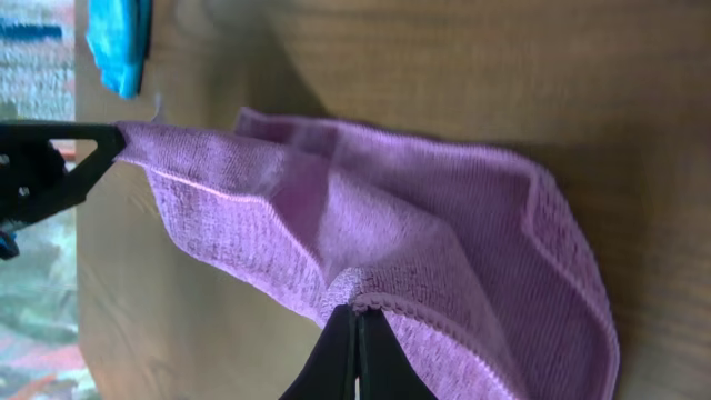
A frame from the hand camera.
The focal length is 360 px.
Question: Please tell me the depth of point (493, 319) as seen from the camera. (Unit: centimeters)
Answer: 14.3

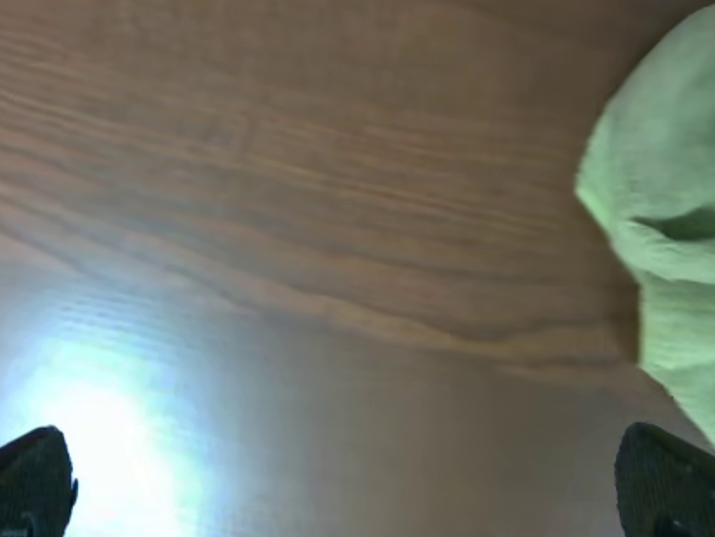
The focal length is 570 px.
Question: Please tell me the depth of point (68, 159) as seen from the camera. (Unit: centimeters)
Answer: 30.6

